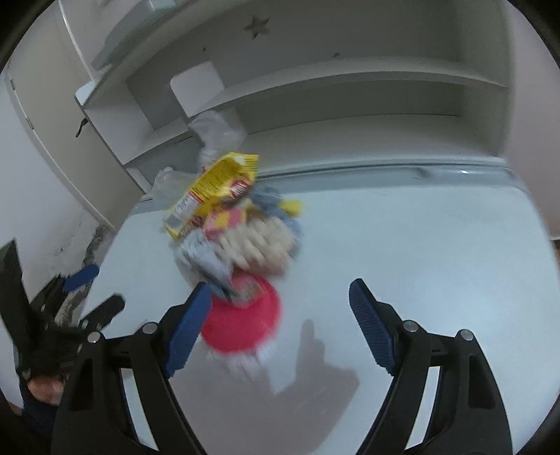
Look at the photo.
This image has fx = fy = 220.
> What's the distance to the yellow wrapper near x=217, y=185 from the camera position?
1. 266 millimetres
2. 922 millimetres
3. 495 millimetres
1. 266 millimetres
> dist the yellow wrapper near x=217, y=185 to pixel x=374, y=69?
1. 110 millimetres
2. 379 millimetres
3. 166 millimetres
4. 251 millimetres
4. 251 millimetres
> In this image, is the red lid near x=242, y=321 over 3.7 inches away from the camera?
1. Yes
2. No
1. Yes
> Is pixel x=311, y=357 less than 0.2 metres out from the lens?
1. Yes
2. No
1. Yes
